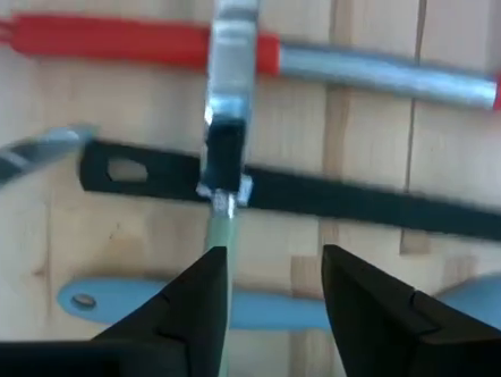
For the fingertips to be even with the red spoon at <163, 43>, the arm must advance 7.3 centimetres.
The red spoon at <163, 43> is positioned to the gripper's left.
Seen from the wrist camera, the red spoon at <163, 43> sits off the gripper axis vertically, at 6.4 centimetres up.
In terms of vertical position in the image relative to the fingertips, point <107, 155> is further up.
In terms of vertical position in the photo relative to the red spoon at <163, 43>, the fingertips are further down.
